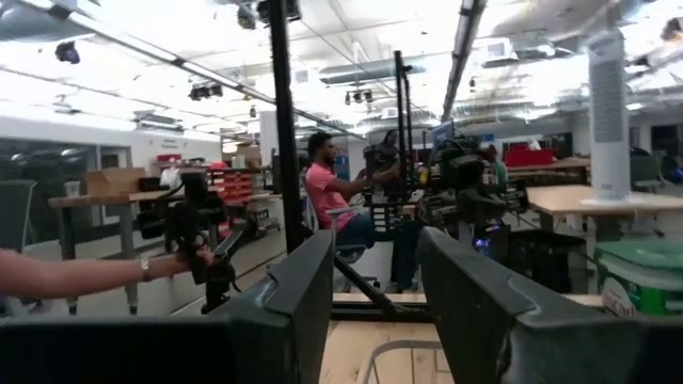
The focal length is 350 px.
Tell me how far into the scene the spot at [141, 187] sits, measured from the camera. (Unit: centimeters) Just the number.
279.8
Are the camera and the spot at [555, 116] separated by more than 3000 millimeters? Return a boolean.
True
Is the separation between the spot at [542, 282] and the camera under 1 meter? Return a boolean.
False
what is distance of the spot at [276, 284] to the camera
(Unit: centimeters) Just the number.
7.0
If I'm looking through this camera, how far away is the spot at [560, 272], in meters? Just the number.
2.384
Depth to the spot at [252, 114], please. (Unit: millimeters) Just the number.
5618
